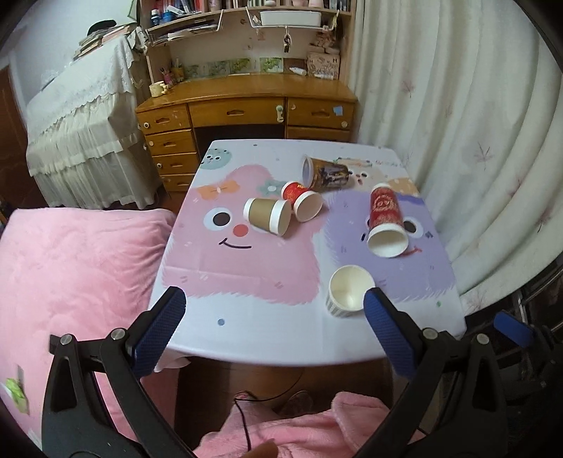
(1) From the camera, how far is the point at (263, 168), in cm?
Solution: 70.2 cm.
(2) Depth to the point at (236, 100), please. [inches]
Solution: 41.4 in.
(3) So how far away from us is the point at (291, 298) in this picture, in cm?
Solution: 42.8 cm.
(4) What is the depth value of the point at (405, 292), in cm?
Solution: 41.7 cm.
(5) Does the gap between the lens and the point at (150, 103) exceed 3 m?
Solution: Nope.
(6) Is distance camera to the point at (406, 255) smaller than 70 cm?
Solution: Yep.
